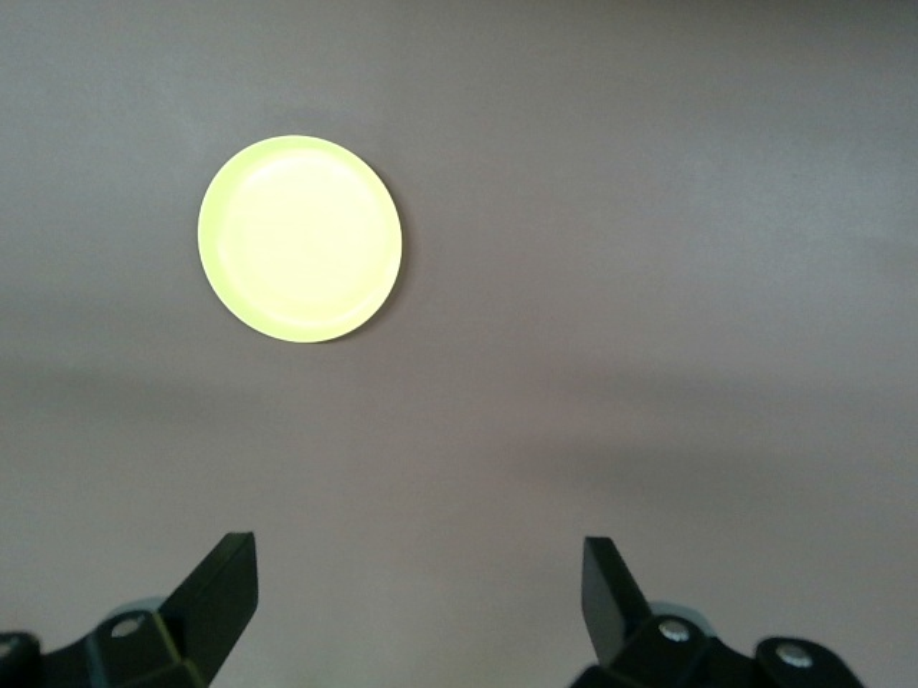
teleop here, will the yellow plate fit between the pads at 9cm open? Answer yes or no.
no
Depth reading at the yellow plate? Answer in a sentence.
Relative to the camera, the yellow plate sits at a depth of 51.0cm.
